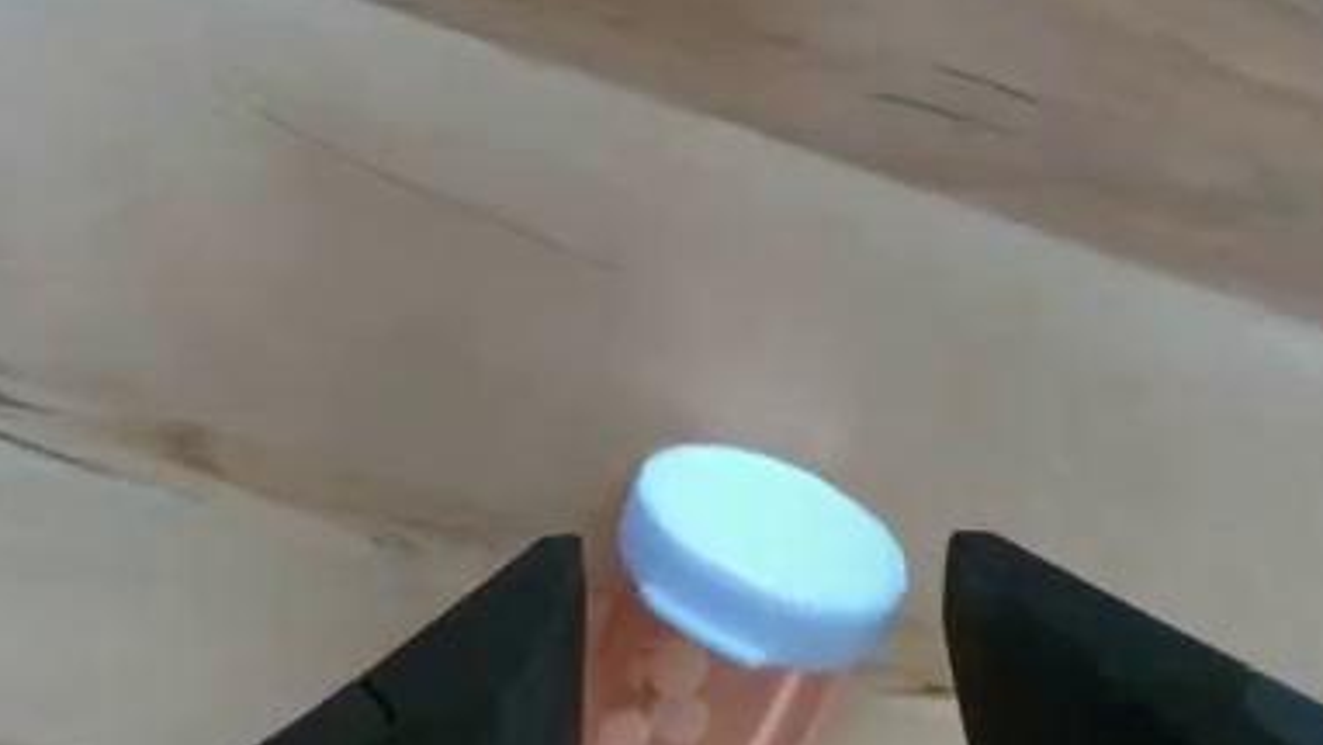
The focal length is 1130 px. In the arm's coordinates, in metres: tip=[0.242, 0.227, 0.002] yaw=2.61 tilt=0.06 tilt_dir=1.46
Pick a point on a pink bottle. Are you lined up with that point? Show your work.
Pink bottle: at (708, 698)
Going straight down, the gripper lands at: (786, 573)
Error right in the picture ≈ -0.008 m
Error up in the picture ≈ -0.016 m
Picture right, in the arm's axes = (cos(yaw), sin(yaw)) = (cos(2.61), sin(2.61)) = (-0.862, 0.507)
Picture up, in the arm's axes = (-sin(yaw), cos(yaw)) = (-0.507, -0.862)
Move = error right × picture right + error up × picture up = -0.008 × (-0.862, 0.507) + (-0.016) × (-0.507, -0.862) = (0.015, 0.010) m
Target = tip + move = (0.242, 0.227) + (0.015, 0.010) = (0.257, 0.237) m
Length of the move = √(0.015² + 0.010²) = 0.018 m
Lined up (within 0.02 m)? 0.018 < 0.02, so yes
